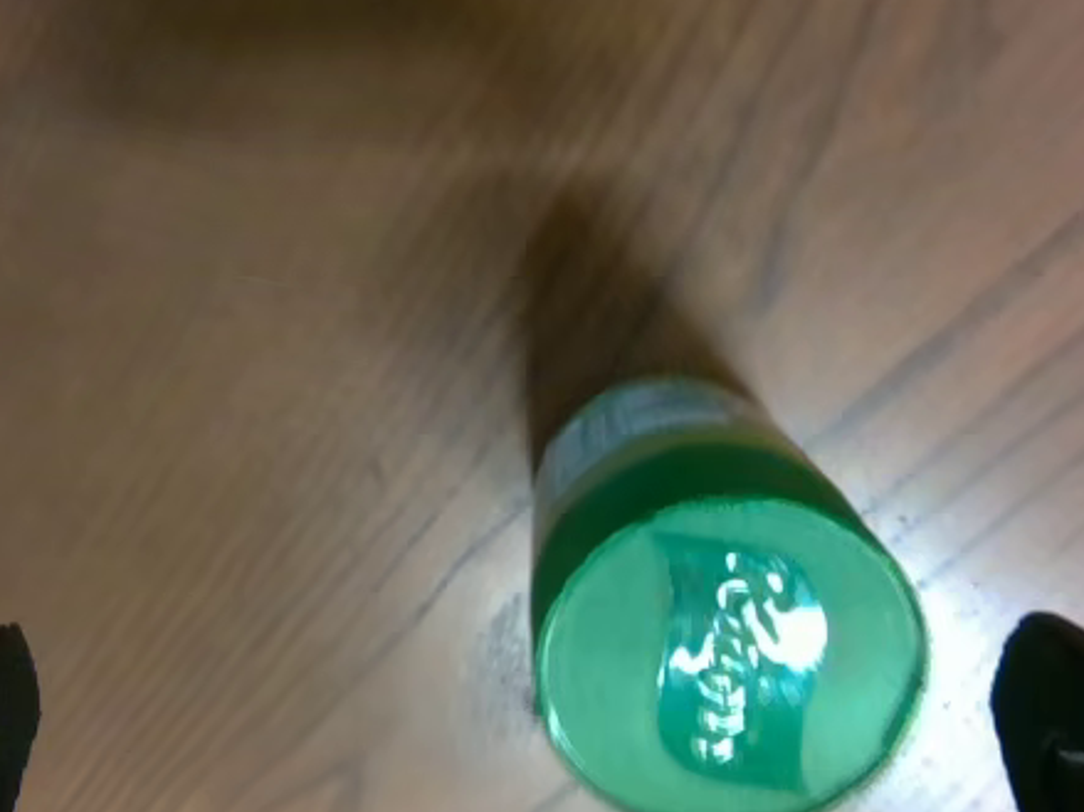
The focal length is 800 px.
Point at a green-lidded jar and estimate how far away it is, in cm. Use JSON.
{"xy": [732, 630], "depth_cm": 12.8}
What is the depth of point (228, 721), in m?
0.232
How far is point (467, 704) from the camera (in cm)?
22.7
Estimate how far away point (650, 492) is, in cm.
13.2
